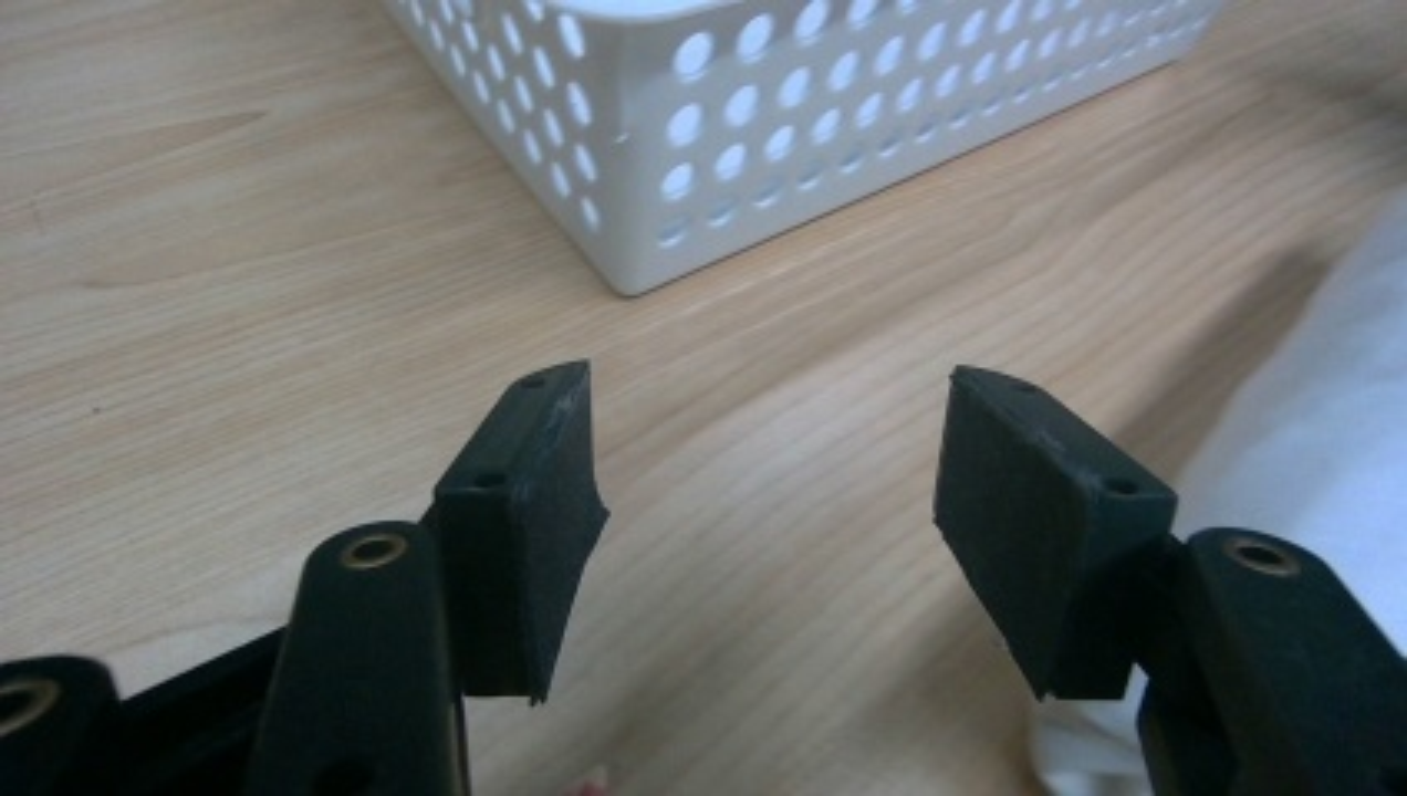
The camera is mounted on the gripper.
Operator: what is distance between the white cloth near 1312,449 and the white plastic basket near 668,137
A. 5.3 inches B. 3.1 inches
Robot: A
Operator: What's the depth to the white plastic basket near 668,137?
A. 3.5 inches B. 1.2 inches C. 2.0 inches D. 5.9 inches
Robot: D
